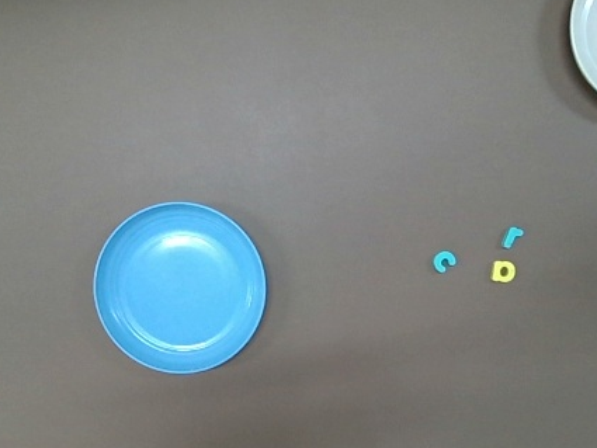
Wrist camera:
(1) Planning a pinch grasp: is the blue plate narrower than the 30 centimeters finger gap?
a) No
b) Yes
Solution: b) Yes
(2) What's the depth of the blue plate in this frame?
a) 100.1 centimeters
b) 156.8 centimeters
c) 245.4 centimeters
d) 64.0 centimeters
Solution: d) 64.0 centimeters
